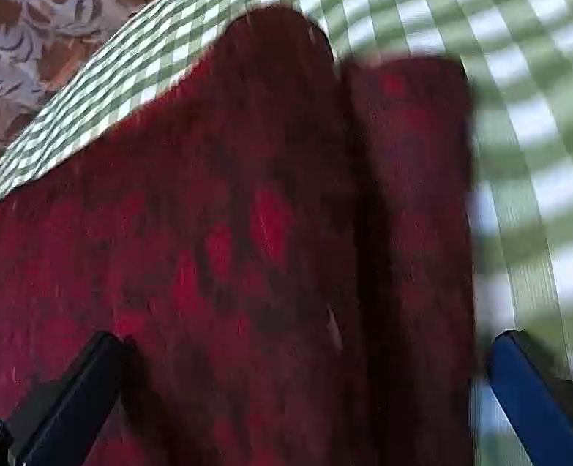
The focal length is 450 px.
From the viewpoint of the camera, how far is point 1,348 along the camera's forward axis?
16.5 centimetres

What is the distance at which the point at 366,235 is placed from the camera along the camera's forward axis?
0.425 feet

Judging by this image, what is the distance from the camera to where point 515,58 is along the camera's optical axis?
5.53 inches

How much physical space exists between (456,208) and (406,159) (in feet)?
0.071

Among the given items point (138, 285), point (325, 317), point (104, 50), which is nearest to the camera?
point (325, 317)

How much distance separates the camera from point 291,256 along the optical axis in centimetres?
11.6

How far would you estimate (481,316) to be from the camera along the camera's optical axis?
0.112 metres

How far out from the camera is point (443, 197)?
4.95 inches

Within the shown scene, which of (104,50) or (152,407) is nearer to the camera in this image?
(152,407)

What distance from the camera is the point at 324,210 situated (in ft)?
0.407

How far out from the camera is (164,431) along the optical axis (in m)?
0.115

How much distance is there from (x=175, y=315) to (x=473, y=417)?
87mm

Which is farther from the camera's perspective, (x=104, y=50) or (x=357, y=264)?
(x=104, y=50)

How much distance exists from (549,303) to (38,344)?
17.3 centimetres

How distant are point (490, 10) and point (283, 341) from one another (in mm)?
154

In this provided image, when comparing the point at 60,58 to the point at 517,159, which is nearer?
the point at 517,159

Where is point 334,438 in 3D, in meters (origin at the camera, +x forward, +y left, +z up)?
(0.096, -0.010, -0.047)

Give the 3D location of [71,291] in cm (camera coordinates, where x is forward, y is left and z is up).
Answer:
(15.5, 8.1, -2.2)

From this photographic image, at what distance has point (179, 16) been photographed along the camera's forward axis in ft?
1.183

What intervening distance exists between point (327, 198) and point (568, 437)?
0.288 ft

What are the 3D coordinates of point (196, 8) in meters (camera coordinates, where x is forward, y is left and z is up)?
(0.349, 0.080, 0.192)

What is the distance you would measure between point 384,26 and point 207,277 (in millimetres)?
146

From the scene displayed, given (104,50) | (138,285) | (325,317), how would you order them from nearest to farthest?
(325,317), (138,285), (104,50)
